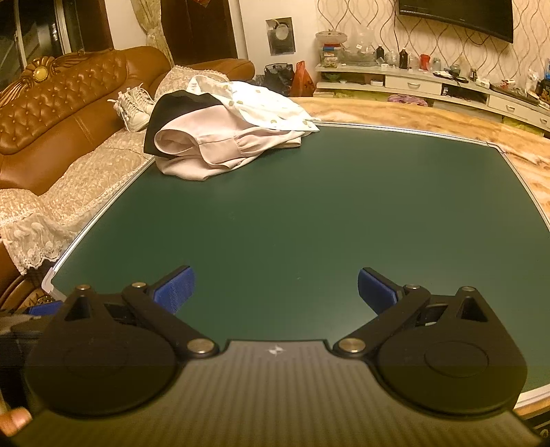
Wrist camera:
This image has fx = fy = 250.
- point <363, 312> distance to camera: 27.2 centimeters
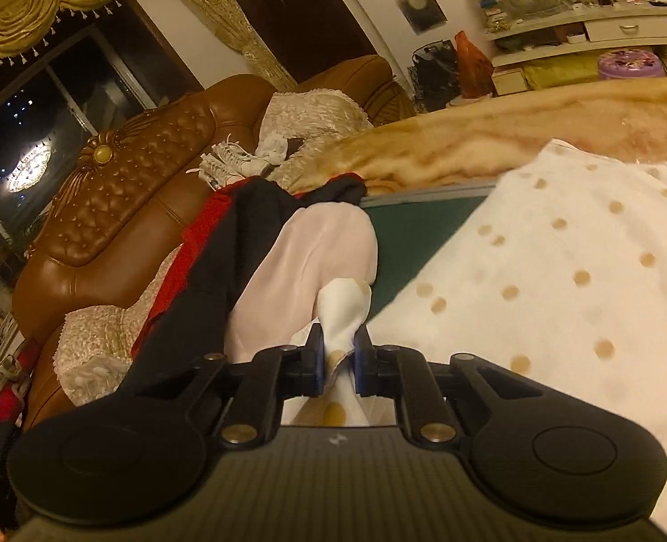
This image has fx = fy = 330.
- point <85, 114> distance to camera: 205.8 centimeters
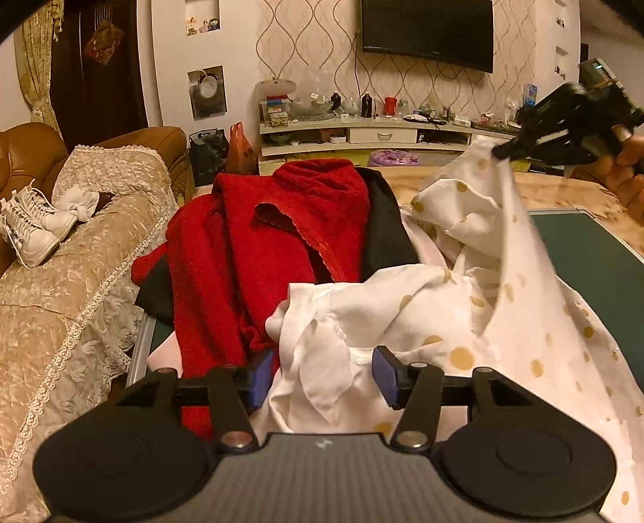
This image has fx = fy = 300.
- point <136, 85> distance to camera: 141.3 centimeters
